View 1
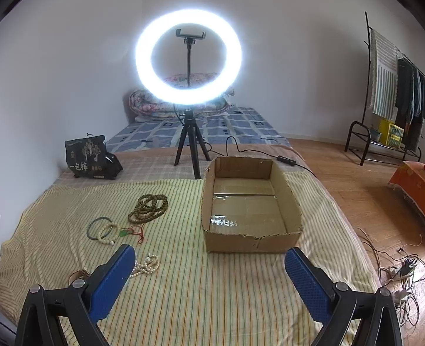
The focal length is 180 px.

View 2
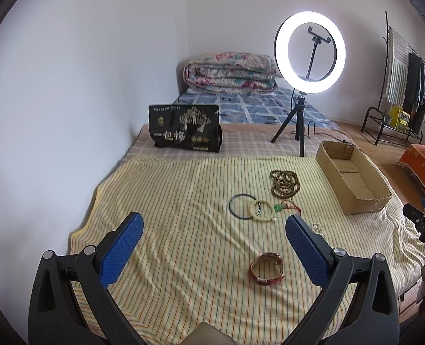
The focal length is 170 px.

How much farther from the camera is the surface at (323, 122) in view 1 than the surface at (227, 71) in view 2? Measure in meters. 0.614 m.
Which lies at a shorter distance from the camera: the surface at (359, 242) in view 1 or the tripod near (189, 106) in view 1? The surface at (359, 242) in view 1.
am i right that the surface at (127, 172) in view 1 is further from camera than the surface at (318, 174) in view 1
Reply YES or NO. NO.
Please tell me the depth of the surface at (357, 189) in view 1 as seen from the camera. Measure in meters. Approx. 1.008 m.
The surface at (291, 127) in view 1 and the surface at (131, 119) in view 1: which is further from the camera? The surface at (291, 127) in view 1.
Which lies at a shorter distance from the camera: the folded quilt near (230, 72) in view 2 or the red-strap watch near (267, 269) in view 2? The red-strap watch.
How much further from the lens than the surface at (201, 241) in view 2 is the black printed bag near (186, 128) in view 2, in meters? Approx. 0.204 m.
